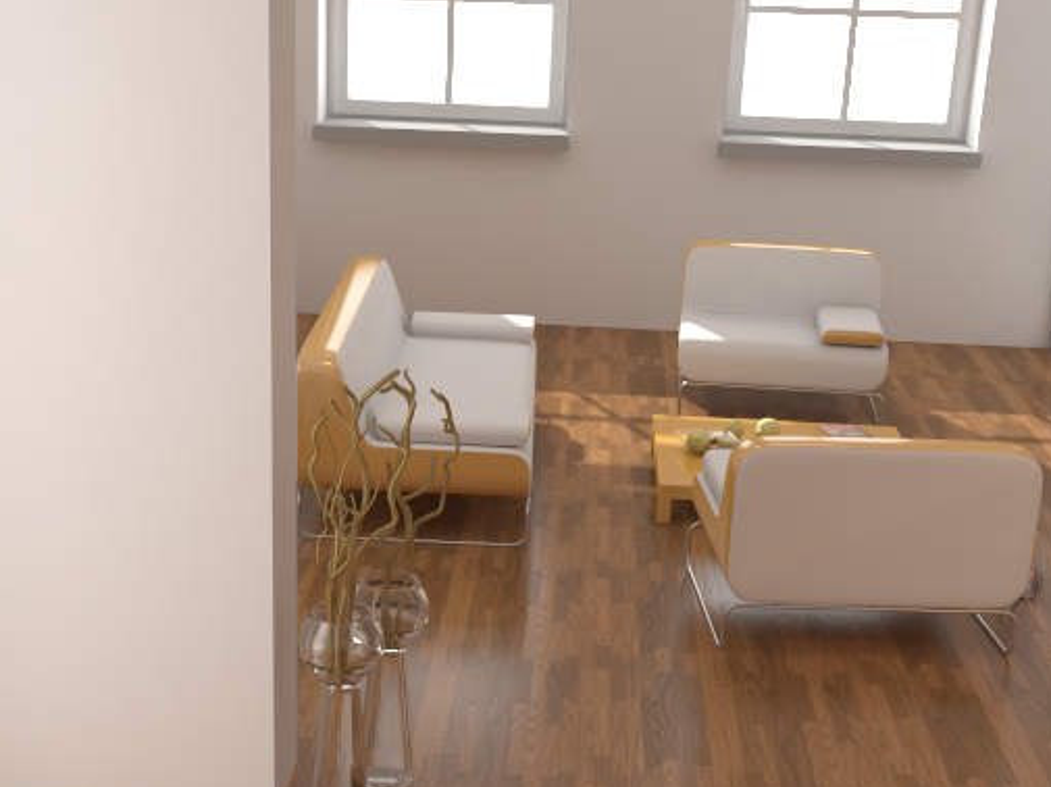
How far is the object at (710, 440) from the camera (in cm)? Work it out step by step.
Opposite edges: (687, 450), (739, 435)
True size ≈ 21.0 cm
Size in pixels = √((739 − 687)² + (450 − 435)²) = 54 px
Focal length ≈ 1850 px
Depth = focal length × true size ÷ size in pixels = 1850 × 21.0 ÷ 54 = 719.4 cm
